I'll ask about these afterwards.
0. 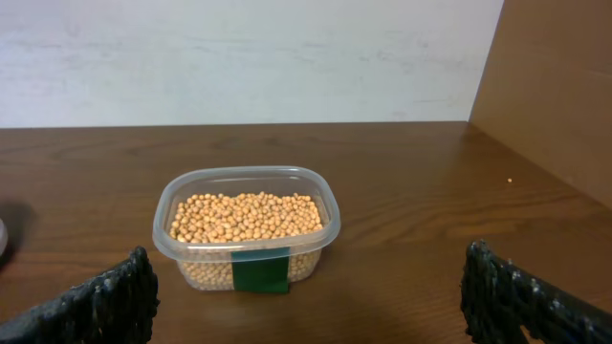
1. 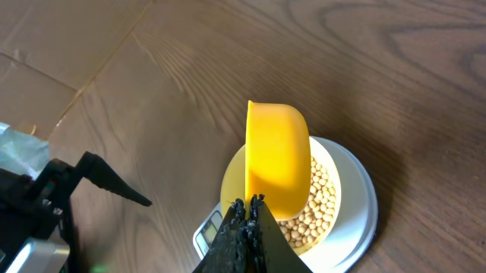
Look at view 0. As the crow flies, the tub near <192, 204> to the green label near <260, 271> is 0.093 m.
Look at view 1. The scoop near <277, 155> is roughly 0.031 m across.
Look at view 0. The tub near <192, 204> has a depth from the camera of 0.293 m.
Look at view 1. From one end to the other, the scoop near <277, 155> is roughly 0.058 m.
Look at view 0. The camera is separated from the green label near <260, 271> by 0.256 m.
